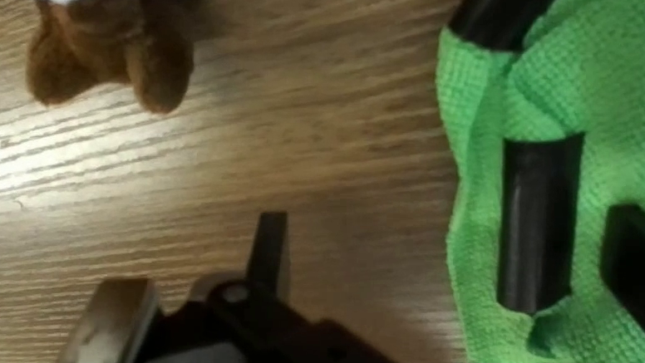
The range offset of the spot at pixel <498, 316> beyond the spot at pixel <446, 110> is 23 millimetres.
The Euclidean distance from the spot at pixel <307, 189> to the short black strip at <539, 223> measures 69 millimetres.
The depth of the short black strip at <539, 223> is 152 millimetres.
The picture puts the spot at pixel <307, 189> at a depth of 186 millimetres.
The spot at pixel <174, 66> is at a depth of 151 millimetres.
